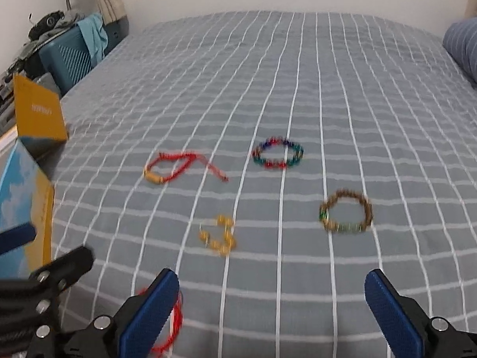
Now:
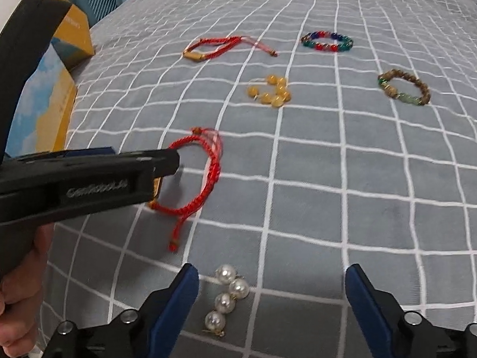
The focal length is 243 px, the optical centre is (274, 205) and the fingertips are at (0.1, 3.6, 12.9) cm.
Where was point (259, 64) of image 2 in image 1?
[211, 195]
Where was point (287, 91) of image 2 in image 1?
[233, 237]
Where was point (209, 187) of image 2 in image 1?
[175, 331]
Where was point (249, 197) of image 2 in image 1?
[206, 343]
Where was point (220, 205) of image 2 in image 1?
[185, 347]
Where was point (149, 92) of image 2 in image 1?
[117, 219]
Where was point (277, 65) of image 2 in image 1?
[227, 195]
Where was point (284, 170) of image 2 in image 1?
[231, 321]
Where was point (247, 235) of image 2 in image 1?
out of view
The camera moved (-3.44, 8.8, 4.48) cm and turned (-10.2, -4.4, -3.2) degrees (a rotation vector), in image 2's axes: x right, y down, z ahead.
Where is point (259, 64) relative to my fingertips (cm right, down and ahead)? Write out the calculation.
In image 1: (211, 195)
Lens distortion: too large to triangulate
Depth ≈ 23.3 cm
Right of the camera ≈ -1.6 cm
Down from the camera ≈ -15.4 cm
From the fingertips = (right, down, depth) − fingertips = (-1.6, -15.4, 23.3) − (0.1, 3.6, 12.9) = (-1.7, -19.0, 10.4) cm
Would closing now pinch that exact spot? no
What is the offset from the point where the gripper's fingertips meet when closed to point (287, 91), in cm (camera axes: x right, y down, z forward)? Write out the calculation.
In image 1: (233, 237)
Lens distortion: too large to triangulate
Depth ≈ 19.6 cm
Right of the camera ≈ 1.2 cm
Down from the camera ≈ -10.0 cm
From the fingertips = (right, down, depth) − fingertips = (1.2, -10.0, 19.6) − (0.1, 3.6, 12.9) = (1.1, -13.6, 6.7) cm
Would closing now pinch that exact spot? no
